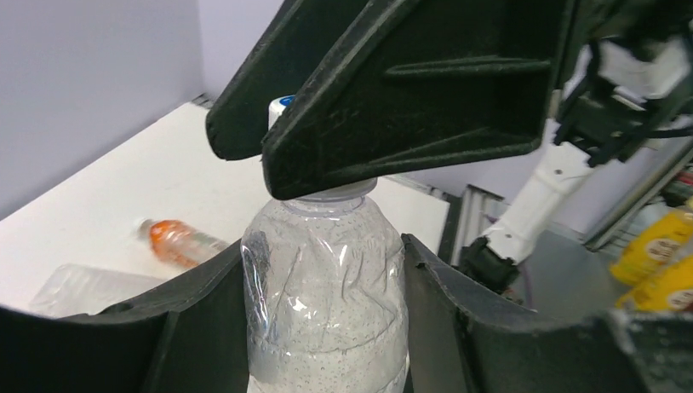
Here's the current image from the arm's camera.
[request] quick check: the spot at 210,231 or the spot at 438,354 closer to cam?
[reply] spot at 438,354
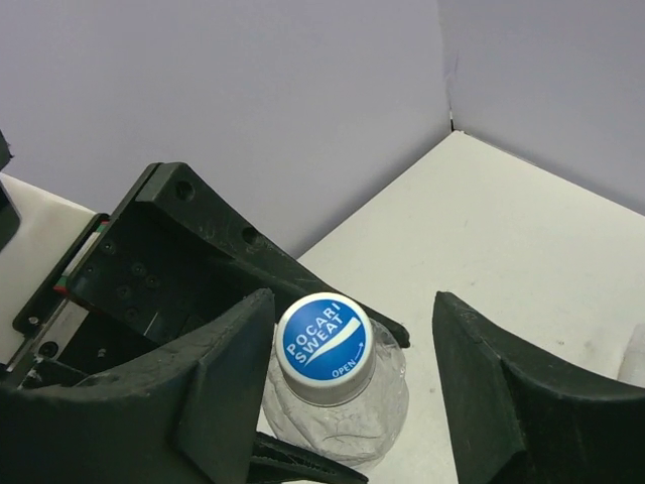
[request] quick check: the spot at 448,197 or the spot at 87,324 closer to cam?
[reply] spot at 87,324
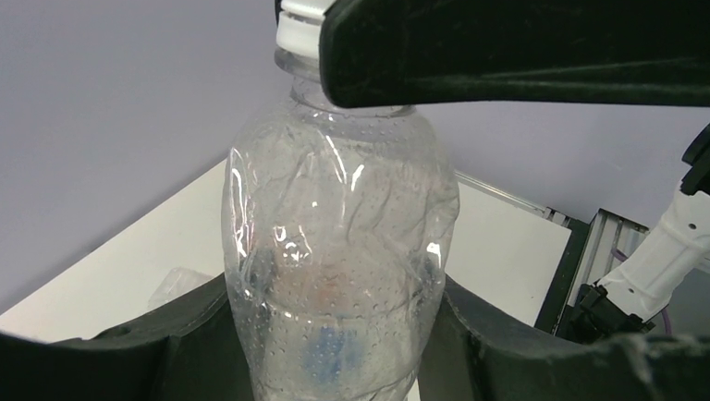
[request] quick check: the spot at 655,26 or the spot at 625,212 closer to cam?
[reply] spot at 655,26
